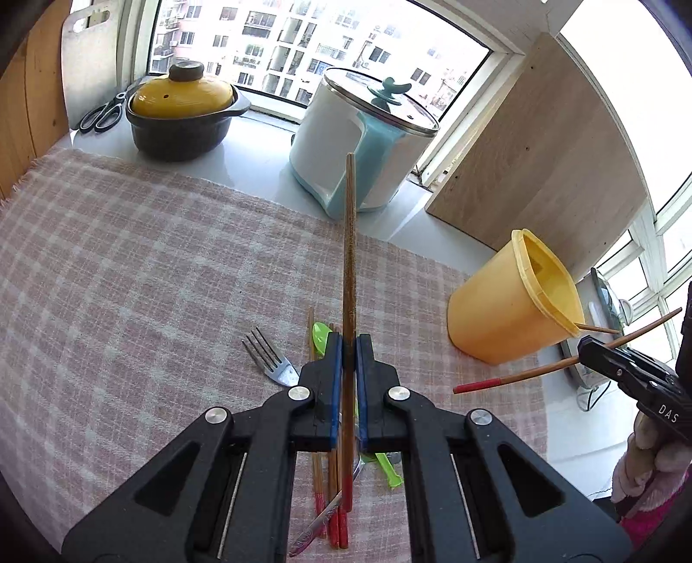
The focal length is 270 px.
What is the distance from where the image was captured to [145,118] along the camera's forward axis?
0.648 ft

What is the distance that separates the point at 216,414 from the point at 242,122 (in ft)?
1.517

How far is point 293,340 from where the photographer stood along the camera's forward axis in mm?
232

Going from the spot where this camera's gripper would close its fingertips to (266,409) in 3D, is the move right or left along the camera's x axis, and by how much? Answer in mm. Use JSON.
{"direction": "left", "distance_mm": 23}

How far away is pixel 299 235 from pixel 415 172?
1.055 ft

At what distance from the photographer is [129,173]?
235 millimetres

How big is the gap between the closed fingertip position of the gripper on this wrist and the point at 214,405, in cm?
13.2

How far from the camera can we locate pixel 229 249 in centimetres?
25.1

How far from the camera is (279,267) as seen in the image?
26.6cm

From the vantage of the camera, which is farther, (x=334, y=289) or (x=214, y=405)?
(x=334, y=289)

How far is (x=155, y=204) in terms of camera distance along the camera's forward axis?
235mm

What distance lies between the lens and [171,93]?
209 mm

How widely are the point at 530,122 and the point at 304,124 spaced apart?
0.353m

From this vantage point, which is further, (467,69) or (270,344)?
(467,69)

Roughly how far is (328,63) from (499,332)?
19.53 inches

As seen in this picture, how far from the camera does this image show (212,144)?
0.301 metres

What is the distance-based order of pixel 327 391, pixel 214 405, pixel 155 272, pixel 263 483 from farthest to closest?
pixel 155 272
pixel 214 405
pixel 327 391
pixel 263 483

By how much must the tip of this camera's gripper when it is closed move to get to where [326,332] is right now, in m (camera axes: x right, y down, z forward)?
(-0.019, 0.020, 0.113)

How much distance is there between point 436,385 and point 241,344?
0.685 ft

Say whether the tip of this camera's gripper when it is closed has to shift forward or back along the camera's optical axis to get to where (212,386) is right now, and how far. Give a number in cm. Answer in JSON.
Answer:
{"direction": "forward", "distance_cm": 5.0}

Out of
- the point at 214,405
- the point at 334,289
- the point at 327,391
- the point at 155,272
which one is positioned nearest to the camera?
the point at 327,391

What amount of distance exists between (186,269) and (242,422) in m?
0.202

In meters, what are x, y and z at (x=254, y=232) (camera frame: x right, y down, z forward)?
(-0.101, -0.044, 0.275)

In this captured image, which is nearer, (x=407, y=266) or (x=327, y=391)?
(x=327, y=391)

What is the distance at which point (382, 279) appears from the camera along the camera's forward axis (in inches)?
12.41

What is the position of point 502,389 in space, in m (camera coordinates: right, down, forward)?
(0.218, 0.163, 0.304)

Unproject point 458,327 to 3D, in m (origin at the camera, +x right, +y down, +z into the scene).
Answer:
(0.135, 0.066, 0.300)
